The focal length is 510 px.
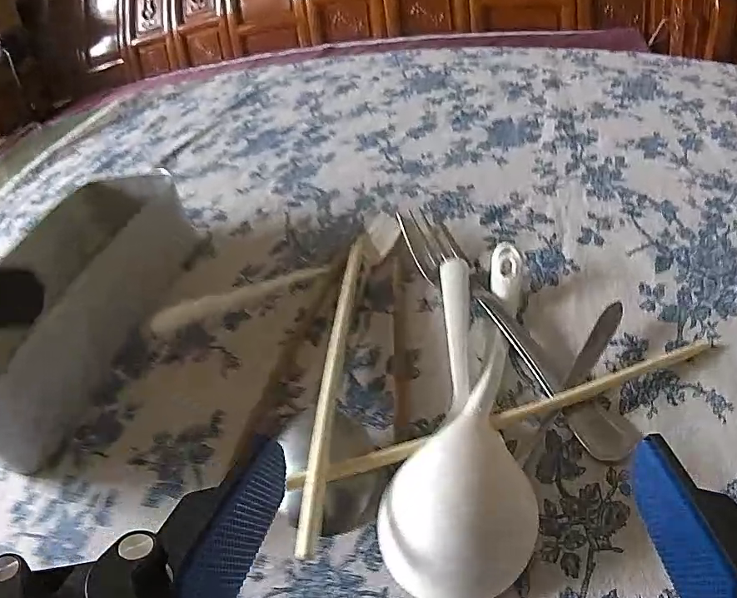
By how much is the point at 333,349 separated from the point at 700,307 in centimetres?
18.1

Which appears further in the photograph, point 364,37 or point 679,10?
point 364,37

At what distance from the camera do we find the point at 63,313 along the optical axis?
235mm

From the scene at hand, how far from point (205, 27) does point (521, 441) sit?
1589mm

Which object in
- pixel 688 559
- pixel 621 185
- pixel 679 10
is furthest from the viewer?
pixel 679 10

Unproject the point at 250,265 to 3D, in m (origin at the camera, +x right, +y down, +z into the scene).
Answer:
(-0.075, -0.021, 0.316)

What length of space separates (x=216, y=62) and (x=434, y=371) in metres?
1.501

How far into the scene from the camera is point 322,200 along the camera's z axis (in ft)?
1.183

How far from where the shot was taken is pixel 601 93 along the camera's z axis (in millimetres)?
441

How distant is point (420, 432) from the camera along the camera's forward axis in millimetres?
202

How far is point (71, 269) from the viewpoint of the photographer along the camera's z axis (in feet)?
1.169

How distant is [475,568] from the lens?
141 mm

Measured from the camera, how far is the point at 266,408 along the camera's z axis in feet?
0.746

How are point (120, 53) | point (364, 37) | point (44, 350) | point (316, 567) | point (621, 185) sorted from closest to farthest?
1. point (316, 567)
2. point (44, 350)
3. point (621, 185)
4. point (364, 37)
5. point (120, 53)

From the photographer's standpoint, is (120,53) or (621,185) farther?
(120,53)

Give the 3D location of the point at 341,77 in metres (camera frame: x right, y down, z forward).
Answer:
(-0.040, -0.271, 0.591)

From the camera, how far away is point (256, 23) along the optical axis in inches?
51.87

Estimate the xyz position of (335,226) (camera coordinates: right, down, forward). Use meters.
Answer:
(-0.022, -0.047, 0.331)

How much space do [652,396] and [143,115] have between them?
73.7cm

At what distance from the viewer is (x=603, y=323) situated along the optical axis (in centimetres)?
22.4

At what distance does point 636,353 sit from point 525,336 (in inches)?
2.06

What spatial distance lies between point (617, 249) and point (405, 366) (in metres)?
0.139
